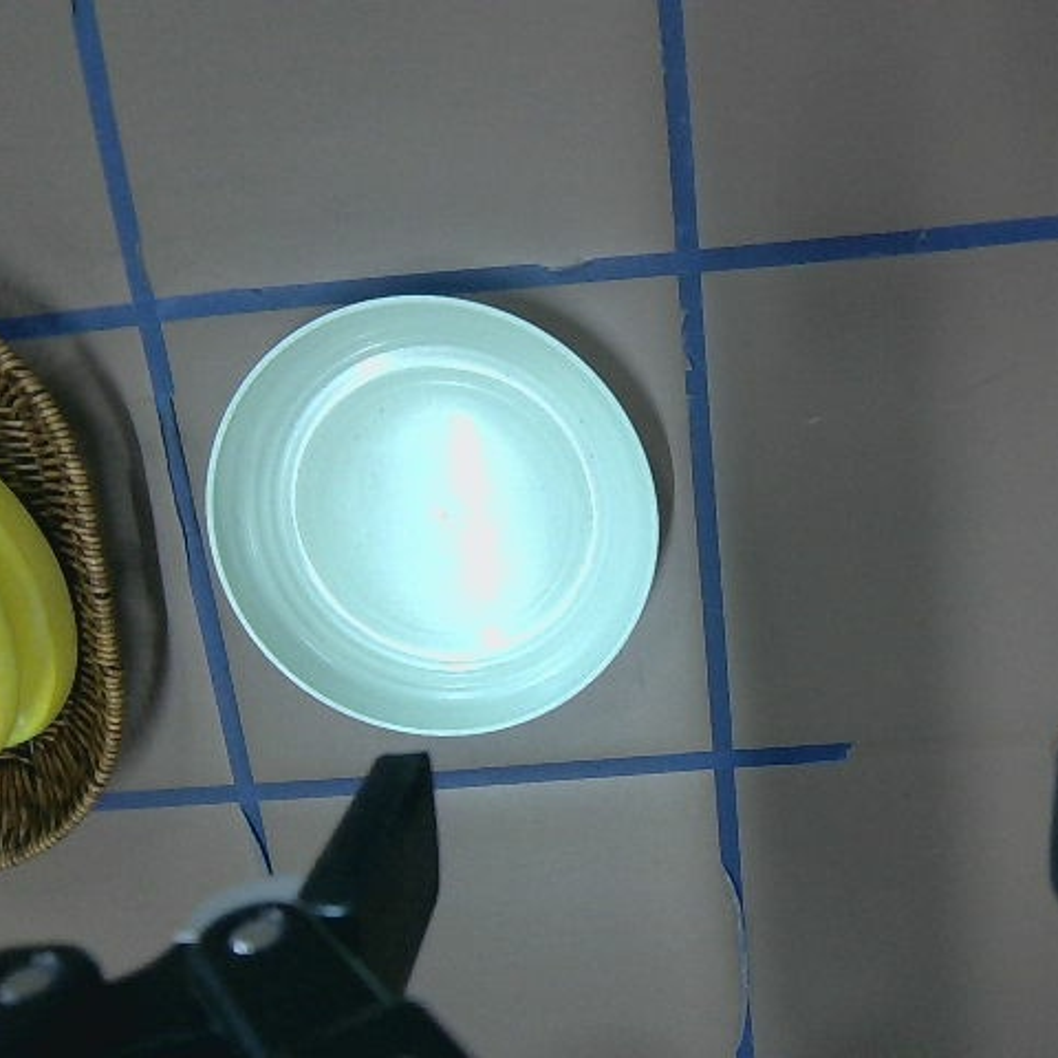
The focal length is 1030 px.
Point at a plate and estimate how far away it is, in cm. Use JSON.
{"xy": [433, 516], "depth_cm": 46.8}
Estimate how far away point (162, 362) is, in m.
0.46
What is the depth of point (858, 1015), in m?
0.55
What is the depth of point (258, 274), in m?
0.44
